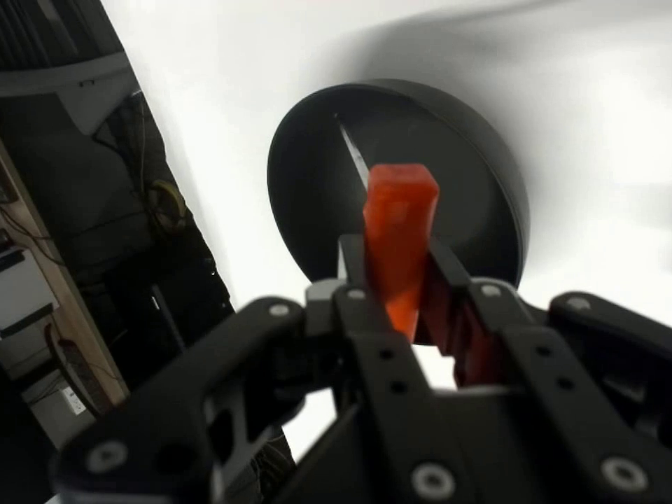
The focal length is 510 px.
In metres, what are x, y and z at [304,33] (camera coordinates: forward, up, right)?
(0.352, 0.150, -0.022)

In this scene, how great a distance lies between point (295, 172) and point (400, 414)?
29.7 centimetres

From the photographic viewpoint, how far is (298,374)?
12.0cm

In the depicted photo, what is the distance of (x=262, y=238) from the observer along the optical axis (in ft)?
1.551

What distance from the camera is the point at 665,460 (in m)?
0.077

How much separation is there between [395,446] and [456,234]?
283mm

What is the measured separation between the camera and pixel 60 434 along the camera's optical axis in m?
2.088

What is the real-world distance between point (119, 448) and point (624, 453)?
73 mm

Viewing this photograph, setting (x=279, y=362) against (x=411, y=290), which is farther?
(x=411, y=290)

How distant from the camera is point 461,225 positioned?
338 millimetres

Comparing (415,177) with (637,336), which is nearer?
(637,336)

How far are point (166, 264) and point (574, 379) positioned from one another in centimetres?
202.1

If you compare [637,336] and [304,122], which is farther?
[304,122]

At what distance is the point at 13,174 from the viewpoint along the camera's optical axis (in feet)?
5.123

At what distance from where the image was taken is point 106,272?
2.107m

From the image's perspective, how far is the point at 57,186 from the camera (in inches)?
79.47

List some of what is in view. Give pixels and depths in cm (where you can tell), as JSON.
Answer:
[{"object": "orange handle", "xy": [400, 217], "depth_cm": 14.7}, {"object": "black bowl", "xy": [505, 174]}]

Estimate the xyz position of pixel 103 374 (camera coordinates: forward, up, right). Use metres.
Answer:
(1.844, -0.448, -0.848)
